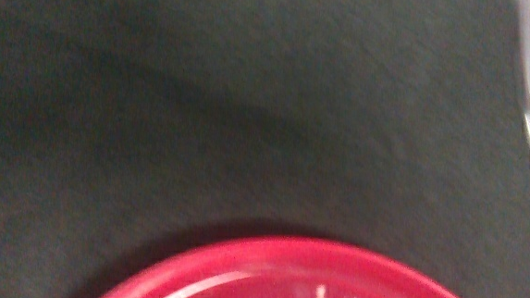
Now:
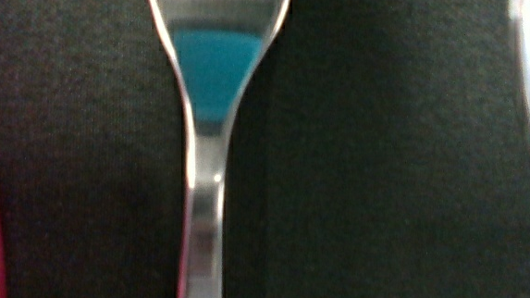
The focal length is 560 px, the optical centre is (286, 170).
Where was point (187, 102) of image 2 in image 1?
out of view
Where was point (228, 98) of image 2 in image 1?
out of view
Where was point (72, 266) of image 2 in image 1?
out of view
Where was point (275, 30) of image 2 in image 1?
out of view
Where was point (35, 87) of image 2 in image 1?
out of view
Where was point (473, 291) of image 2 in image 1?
out of view
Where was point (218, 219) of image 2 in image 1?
out of view
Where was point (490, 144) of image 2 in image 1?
out of view
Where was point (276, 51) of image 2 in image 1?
out of view
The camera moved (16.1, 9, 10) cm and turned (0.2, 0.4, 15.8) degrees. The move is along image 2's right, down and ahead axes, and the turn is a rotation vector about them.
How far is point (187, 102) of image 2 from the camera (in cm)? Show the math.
Match in image 1: out of view, so can't triangulate
Depth by eye ≈ 9.4 cm
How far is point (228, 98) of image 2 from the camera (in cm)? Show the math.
Match in image 1: out of view, so can't triangulate
Depth by eye ≈ 9.4 cm
